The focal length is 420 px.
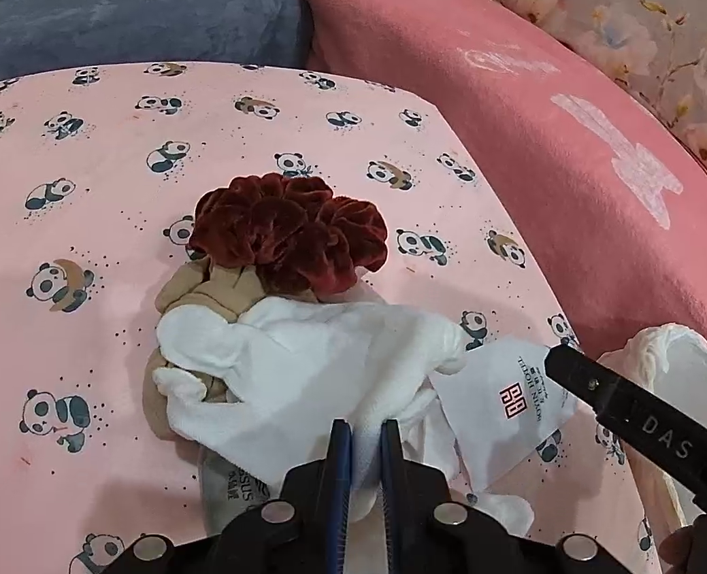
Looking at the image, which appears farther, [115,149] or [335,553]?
[115,149]

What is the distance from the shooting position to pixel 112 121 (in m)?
0.241

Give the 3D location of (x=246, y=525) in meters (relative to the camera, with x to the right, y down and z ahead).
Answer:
(-0.021, 0.045, 0.068)

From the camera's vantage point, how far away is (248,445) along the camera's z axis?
0.127 meters

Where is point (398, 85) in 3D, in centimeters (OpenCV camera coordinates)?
(5.5, -26.2, 49.5)

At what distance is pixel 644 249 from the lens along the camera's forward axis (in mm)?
357

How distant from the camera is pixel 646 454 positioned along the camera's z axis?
10.5 centimetres

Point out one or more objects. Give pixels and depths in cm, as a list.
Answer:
- pink panda-print cotton sheet [20,357]: 14.3 cm

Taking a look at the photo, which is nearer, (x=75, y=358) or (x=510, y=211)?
(x=75, y=358)

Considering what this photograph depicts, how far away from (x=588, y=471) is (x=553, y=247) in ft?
0.931

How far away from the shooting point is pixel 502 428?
7.37 inches

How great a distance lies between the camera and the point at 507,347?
0.205 meters

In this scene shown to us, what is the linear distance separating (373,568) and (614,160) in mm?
475

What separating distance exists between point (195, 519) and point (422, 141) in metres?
0.322

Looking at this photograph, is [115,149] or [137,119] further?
[137,119]

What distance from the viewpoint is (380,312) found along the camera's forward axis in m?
0.162

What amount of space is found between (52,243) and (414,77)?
1.453ft

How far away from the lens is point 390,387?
13.6cm
